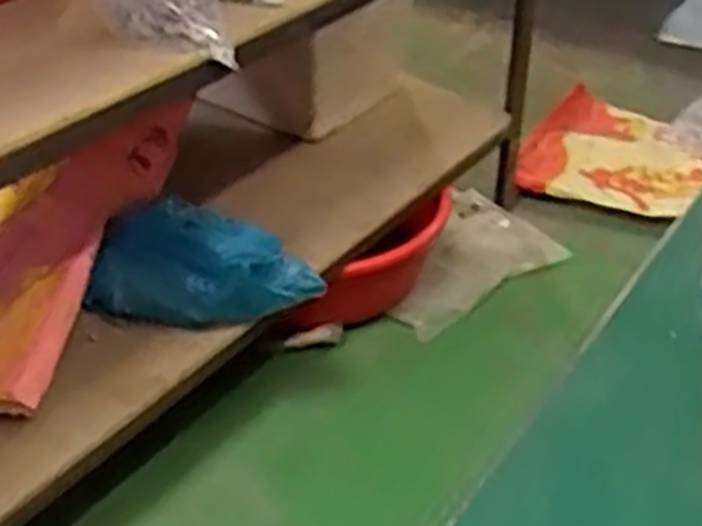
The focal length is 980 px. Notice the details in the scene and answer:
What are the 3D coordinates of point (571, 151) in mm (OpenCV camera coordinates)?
(445, -225, 1965)

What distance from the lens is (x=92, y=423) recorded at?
3.700 ft

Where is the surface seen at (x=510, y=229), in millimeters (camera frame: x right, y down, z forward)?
(279, -58, 1701)

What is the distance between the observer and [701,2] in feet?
1.879

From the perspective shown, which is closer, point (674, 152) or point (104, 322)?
point (104, 322)

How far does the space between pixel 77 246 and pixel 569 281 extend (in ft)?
2.669

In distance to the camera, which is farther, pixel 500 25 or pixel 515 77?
pixel 500 25

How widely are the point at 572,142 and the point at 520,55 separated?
20.4 cm

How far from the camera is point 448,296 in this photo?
1587mm

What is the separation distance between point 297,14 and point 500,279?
26.42 inches

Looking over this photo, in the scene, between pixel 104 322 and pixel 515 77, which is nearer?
pixel 104 322

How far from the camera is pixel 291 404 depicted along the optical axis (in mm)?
1424

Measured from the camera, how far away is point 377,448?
4.547 ft

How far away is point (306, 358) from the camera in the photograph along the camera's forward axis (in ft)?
4.835

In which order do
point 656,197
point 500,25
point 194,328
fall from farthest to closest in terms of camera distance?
point 500,25, point 656,197, point 194,328

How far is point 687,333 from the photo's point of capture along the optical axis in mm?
467

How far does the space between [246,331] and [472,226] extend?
0.603m

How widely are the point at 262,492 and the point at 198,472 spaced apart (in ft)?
0.303

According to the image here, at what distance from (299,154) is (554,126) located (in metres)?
0.714

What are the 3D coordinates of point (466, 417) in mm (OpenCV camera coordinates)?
(165, 221, 1395)

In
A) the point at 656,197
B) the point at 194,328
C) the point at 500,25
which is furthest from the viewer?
the point at 500,25

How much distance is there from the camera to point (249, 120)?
5.337ft

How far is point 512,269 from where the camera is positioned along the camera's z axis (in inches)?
64.51
